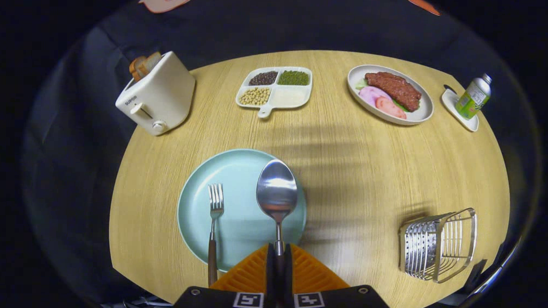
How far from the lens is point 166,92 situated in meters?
0.31

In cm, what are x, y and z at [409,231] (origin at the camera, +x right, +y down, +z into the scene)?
(18.7, 11.5, 16.8)

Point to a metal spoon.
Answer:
(277, 192)

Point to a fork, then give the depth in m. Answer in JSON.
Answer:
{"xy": [215, 214], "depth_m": 0.254}

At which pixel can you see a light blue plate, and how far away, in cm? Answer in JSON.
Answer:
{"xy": [240, 232], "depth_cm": 24.1}

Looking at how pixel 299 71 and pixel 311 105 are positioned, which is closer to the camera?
pixel 311 105

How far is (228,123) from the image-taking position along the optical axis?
0.36 m

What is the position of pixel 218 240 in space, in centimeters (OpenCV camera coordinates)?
(-8.9, 15.3, 23.8)

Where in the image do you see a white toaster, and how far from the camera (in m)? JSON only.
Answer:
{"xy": [157, 94], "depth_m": 0.289}

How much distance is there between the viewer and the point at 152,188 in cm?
31.5

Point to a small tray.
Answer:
[468,123]

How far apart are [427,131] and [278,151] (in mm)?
322

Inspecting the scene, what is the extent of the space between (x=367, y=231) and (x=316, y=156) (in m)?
0.16

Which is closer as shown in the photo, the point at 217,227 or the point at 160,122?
the point at 217,227

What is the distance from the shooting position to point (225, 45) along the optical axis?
1.848ft

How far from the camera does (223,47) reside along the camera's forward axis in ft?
1.87

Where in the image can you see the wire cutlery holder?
(438, 244)

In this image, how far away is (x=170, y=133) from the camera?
1.273 feet

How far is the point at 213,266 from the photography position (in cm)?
18.1

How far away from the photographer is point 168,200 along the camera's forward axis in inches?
11.56

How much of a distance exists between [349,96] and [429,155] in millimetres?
219

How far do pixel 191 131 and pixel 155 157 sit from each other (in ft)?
0.38
